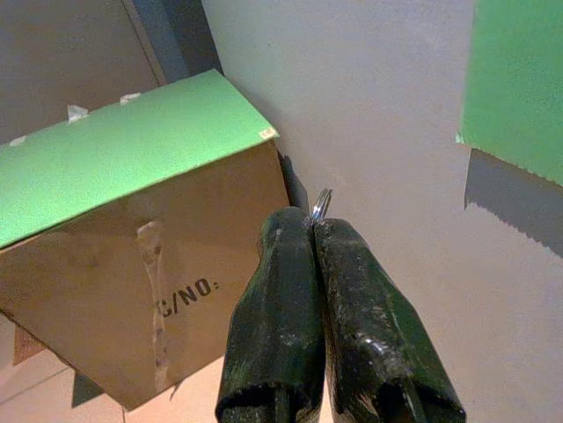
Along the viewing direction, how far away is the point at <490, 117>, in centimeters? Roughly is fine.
22 cm
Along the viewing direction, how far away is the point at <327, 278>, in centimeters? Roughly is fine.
7 cm
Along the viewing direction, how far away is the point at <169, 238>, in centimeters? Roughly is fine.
58 cm
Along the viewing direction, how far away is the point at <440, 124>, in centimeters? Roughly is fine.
28 cm
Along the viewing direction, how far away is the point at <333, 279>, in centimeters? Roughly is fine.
7 cm
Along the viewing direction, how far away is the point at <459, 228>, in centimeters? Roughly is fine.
31 cm
